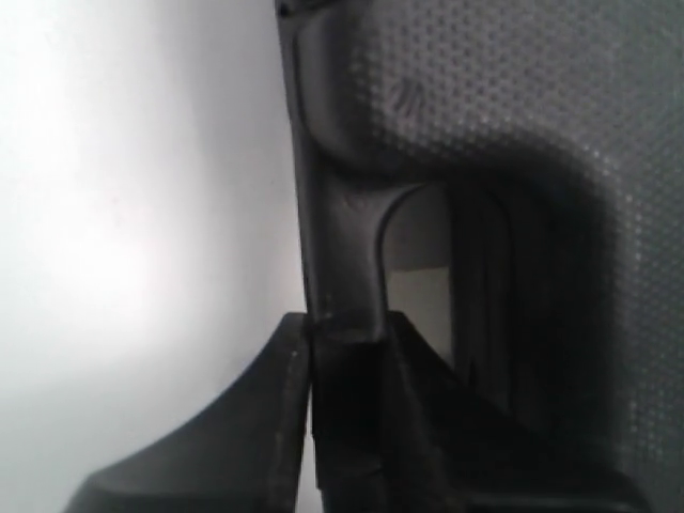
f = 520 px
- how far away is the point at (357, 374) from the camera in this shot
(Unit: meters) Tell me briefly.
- The point at (357, 374) lies at roughly 0.108 m from the camera.
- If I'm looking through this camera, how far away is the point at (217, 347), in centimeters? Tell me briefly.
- The point at (217, 347) sits 14.0 cm from the camera.
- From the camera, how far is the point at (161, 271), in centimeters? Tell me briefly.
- The depth of the point at (161, 271) is 13.4 cm.
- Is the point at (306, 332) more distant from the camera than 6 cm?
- yes
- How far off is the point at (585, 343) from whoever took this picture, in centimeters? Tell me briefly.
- In this image, the depth of the point at (585, 343) is roughly 9.5 cm.
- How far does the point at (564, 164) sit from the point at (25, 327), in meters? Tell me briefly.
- distance from the point at (25, 327) to the point at (564, 164) is roughly 0.125 m
